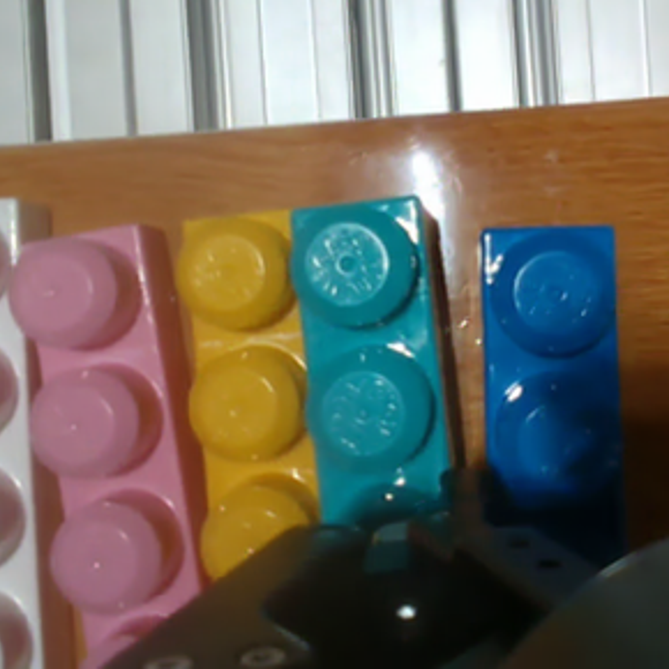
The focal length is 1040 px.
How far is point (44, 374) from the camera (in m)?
0.26
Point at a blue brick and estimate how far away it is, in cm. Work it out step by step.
Location: (552, 356)
Edge pixels: (485, 398), (618, 394)
Size in pixels = sqrt((618 - 485)**2 + (398 - 394)**2) = 133 px
Physical size ~ 3.0 cm
Depth = focal length * physical size / size in pixels = 1040 * 3.0 / 133 = 23.5 cm
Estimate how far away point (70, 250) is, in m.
0.25
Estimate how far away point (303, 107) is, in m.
0.29
